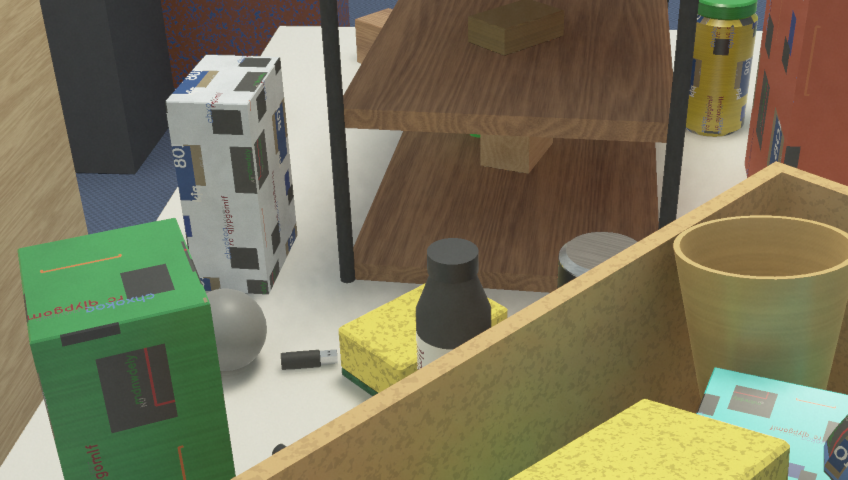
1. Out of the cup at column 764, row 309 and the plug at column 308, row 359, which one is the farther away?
the plug
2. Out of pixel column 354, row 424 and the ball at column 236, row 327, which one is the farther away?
the ball at column 236, row 327
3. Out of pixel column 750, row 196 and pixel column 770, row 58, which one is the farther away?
pixel column 770, row 58
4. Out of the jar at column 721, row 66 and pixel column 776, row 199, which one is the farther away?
the jar at column 721, row 66
